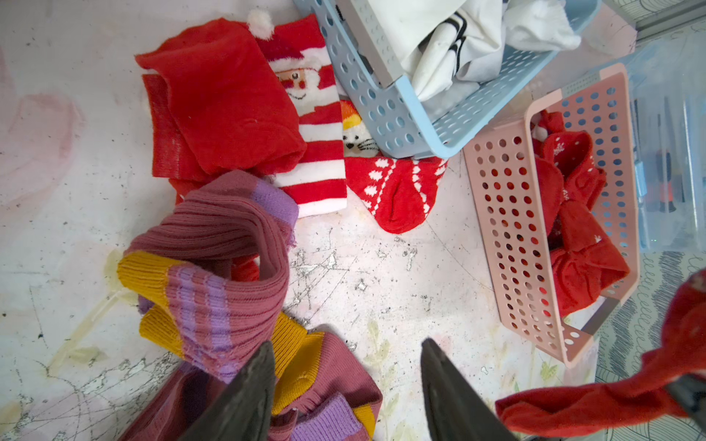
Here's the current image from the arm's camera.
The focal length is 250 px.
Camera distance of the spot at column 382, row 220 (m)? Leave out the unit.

0.258

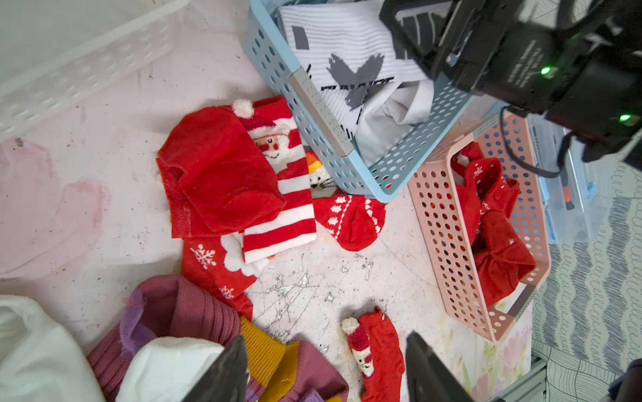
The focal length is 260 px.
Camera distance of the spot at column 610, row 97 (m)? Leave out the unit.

0.178

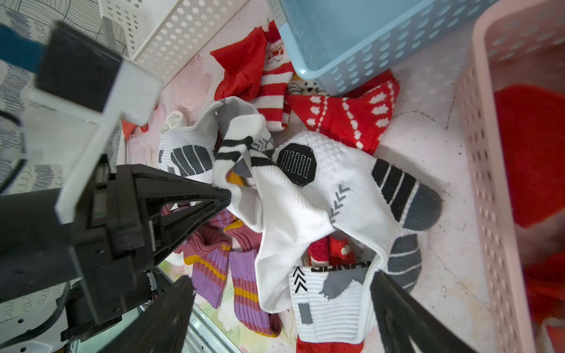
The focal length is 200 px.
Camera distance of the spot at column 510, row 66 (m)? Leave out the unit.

0.174

